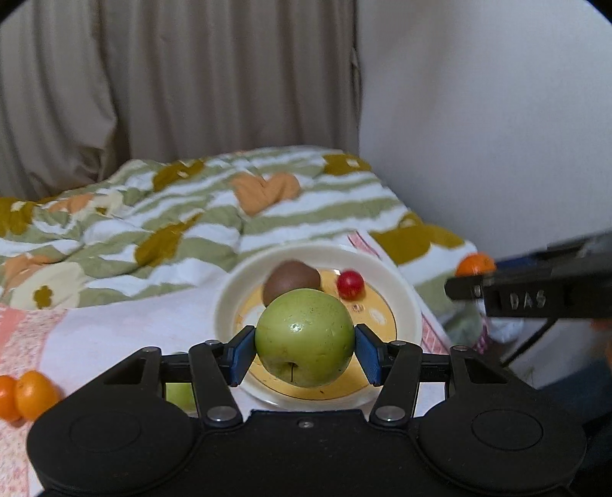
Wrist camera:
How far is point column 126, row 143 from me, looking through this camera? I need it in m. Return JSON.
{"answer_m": 1.043}
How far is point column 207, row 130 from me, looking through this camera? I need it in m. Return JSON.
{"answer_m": 1.183}
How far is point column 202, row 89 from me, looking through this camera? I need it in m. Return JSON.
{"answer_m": 1.036}
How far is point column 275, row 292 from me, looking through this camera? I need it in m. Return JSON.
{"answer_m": 0.279}
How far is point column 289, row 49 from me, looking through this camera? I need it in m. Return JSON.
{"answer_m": 1.026}
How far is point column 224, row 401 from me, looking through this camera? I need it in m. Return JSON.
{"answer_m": 0.067}
